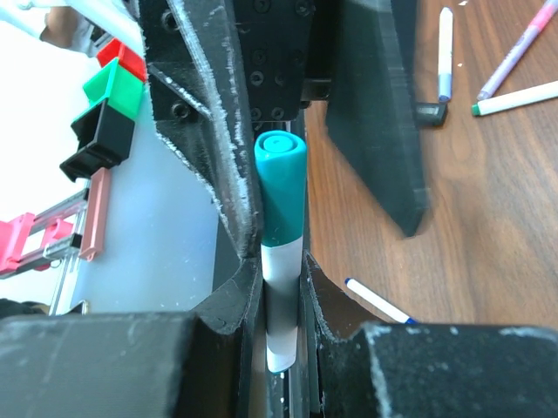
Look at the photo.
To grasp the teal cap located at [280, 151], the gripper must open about 0.4 inches.
